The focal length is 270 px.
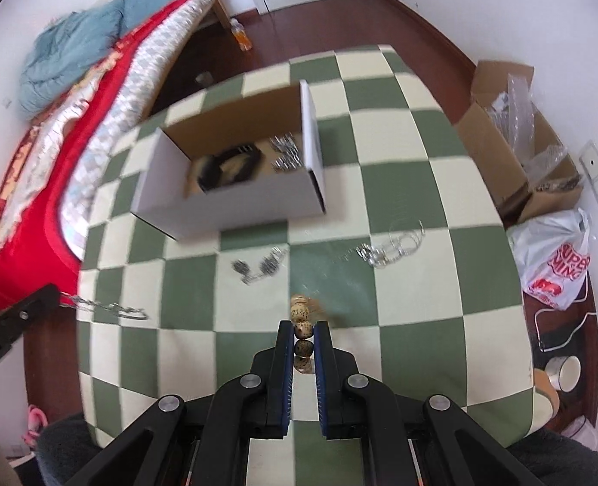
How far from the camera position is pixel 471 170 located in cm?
22.2

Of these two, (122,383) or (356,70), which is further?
(356,70)

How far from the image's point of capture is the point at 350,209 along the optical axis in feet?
0.78

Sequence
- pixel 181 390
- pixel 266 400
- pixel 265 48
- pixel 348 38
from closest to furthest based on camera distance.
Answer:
pixel 266 400 → pixel 181 390 → pixel 348 38 → pixel 265 48

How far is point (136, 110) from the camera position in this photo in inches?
20.32

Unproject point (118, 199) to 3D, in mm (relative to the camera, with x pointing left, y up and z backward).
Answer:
(277, 73, -339)

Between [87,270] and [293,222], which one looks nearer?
[293,222]

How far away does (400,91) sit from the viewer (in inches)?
10.98

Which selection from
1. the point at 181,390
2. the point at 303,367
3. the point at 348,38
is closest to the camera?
the point at 303,367

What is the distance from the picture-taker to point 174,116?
0.38 metres

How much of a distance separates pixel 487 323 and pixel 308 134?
21.0 centimetres

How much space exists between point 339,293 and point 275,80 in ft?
1.04

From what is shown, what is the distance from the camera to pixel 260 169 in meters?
0.28

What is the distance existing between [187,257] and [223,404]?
0.743 ft

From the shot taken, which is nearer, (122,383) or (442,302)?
(442,302)

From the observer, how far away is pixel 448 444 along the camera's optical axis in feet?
0.13

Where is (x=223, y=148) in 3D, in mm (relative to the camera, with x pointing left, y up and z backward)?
(91, 115, -299)

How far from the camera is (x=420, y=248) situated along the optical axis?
0.21 meters

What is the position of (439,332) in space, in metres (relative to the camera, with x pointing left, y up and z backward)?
(-0.111, -0.069, -0.181)

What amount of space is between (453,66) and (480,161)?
0.69m

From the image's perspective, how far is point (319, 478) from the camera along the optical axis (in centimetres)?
15.7

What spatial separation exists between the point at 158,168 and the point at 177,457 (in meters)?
0.28
